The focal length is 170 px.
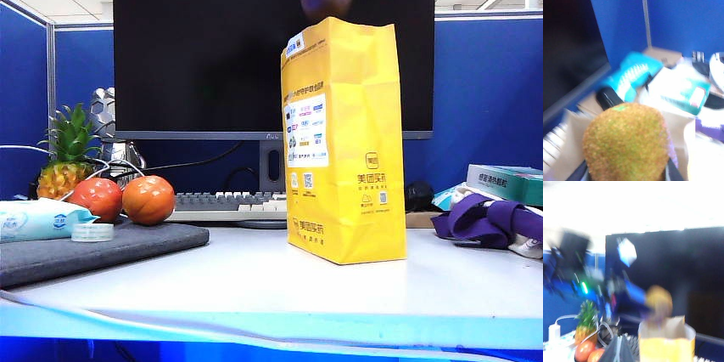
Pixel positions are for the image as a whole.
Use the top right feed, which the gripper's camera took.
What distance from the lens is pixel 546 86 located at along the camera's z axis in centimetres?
34.4

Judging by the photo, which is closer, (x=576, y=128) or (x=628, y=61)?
(x=576, y=128)

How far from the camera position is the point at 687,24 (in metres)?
0.640

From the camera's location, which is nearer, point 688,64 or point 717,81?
point 717,81

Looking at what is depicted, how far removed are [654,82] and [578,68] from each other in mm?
247

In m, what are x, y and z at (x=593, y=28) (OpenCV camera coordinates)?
(-0.089, -0.138, 0.392)

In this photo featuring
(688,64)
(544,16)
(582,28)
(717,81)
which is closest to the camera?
(544,16)

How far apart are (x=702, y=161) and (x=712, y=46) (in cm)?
42.4

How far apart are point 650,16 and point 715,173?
0.616 metres

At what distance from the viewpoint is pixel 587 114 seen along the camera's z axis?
1.861ft

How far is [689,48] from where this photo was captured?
695 mm

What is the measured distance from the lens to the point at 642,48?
2.564 ft

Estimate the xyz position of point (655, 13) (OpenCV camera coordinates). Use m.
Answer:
(0.090, -0.313, 0.697)

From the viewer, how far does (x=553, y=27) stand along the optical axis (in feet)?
1.050

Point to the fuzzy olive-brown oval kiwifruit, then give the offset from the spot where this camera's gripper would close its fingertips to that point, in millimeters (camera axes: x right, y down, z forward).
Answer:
(626, 143), offset (0, -15, -19)

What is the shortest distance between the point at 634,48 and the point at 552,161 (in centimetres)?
49.9

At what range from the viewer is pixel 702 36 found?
63.2 centimetres

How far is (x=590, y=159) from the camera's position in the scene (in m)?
0.082
